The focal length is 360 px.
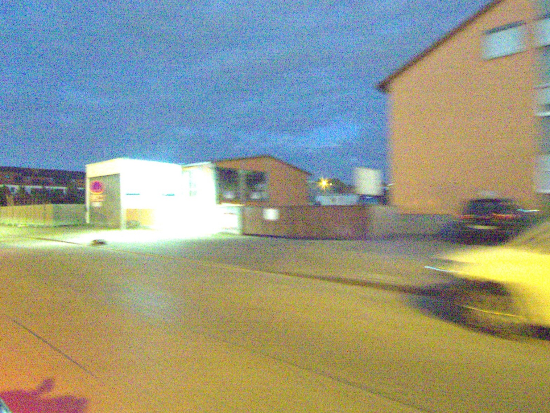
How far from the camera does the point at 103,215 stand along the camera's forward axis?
31504 millimetres

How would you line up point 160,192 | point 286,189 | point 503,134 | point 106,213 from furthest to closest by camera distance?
point 106,213 → point 286,189 → point 160,192 → point 503,134

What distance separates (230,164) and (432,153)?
11825mm

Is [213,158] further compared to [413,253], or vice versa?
[213,158]

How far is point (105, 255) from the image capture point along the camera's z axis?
12417mm

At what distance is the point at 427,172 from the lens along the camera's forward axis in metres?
17.9

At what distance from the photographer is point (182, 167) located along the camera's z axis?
24061 millimetres

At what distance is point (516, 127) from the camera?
1561 centimetres

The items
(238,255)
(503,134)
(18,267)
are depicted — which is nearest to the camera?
(18,267)

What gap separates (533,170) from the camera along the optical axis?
15.3m

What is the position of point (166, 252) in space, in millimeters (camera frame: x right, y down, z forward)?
(-4053, 1655, 13445)

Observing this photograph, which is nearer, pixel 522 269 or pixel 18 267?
pixel 522 269

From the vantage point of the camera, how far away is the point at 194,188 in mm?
28711

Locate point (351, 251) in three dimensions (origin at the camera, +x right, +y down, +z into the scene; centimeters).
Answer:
(237, 136, 1135)

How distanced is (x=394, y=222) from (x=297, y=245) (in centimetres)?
726

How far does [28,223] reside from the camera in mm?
35783

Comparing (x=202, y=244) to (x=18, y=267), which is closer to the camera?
(x=18, y=267)

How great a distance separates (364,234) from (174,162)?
12.3 m

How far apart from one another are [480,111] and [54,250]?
18.8 metres

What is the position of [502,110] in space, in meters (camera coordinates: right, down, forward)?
(9.82, -4.04, 15.95)

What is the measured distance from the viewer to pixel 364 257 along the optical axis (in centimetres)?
1019

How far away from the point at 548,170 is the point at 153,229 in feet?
76.0

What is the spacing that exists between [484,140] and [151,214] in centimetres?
2147
